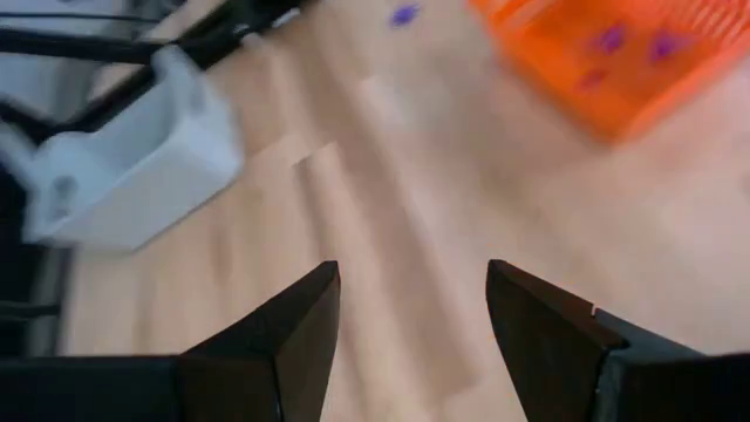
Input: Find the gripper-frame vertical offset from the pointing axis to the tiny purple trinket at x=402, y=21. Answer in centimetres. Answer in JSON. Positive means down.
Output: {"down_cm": -9.8}
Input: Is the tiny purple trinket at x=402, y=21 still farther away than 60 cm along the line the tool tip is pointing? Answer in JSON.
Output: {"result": false}
